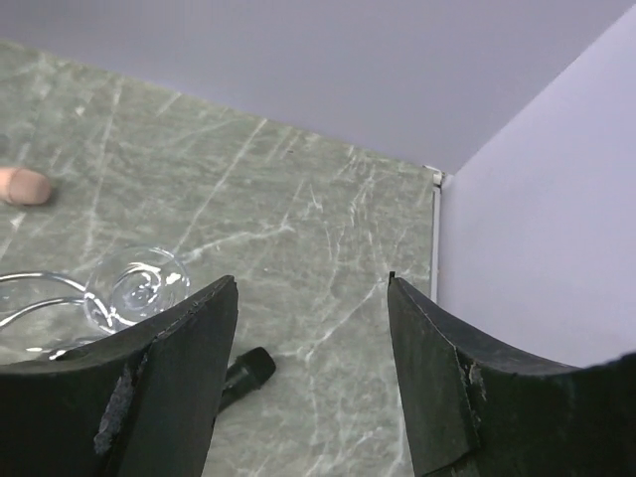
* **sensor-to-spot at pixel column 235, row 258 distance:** 57.3 cm
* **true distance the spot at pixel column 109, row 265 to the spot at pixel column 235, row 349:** 28.1 cm
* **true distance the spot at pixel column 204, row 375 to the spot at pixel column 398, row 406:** 50.7 cm
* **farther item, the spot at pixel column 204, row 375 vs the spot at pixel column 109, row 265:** the spot at pixel column 109, row 265
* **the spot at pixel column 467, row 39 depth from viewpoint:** 50.5 cm
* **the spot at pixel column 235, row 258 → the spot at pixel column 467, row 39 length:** 43.5 cm
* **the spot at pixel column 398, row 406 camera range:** 55.2 cm
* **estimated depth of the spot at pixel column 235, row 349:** 52.4 cm
